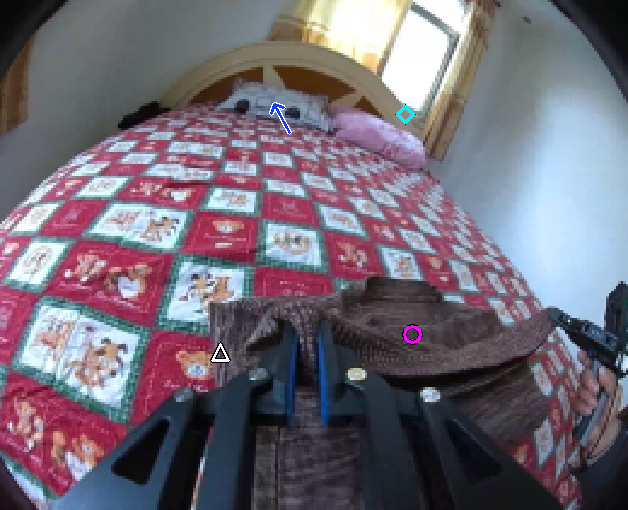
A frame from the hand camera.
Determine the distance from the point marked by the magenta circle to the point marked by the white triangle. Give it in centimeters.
About 20.5 cm
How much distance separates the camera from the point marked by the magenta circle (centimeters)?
About 24.9 cm
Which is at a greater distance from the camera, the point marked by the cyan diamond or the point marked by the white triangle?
The point marked by the cyan diamond
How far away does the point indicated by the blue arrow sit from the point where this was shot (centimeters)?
About 103.2 cm
